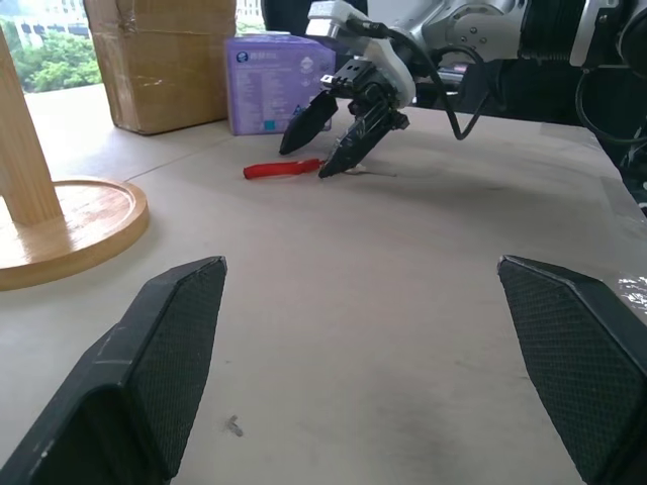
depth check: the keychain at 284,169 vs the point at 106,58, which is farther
point at 106,58

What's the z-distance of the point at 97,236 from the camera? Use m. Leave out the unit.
0.226

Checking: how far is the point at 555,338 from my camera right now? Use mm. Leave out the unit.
76

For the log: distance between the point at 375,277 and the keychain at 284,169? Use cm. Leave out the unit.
17.1

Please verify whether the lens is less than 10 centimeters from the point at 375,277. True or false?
false

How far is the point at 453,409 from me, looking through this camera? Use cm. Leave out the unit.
14.0

